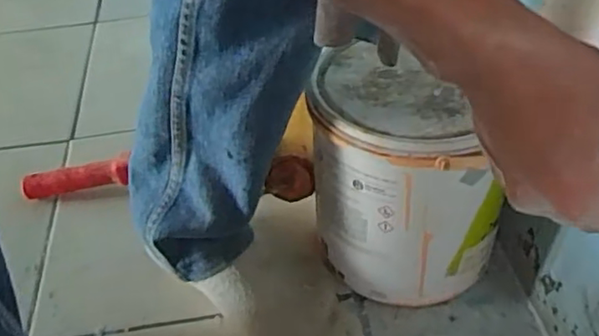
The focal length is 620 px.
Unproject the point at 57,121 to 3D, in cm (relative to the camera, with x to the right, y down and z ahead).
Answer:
(-45.7, -8.8, 117.4)

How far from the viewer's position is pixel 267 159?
0.490 metres

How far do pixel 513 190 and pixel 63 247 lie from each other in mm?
499

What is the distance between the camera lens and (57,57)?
48.24 inches

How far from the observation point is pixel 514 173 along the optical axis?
302 mm

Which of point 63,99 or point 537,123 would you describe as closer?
point 537,123

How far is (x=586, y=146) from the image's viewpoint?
0.902ft

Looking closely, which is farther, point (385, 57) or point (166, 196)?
point (166, 196)

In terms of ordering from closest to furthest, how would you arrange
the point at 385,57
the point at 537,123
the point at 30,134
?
the point at 537,123 < the point at 385,57 < the point at 30,134

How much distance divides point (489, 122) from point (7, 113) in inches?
40.10

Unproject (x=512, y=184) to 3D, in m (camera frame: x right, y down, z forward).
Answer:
(0.105, 0.008, 0.307)

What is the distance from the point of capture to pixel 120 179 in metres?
0.689

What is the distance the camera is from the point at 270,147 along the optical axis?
0.486 meters

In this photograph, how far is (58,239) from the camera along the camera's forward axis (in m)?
0.662

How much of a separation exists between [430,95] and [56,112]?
0.891m

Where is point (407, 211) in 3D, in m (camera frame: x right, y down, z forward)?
(0.084, 0.034, 0.485)

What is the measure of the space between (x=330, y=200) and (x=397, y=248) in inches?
2.81

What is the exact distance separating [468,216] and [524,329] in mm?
127

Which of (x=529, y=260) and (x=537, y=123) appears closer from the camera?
(x=537, y=123)

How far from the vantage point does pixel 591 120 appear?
0.273m

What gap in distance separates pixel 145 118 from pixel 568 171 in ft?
1.102

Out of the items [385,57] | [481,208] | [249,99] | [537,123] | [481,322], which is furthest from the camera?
[481,322]

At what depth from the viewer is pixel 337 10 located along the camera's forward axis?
1.129 ft
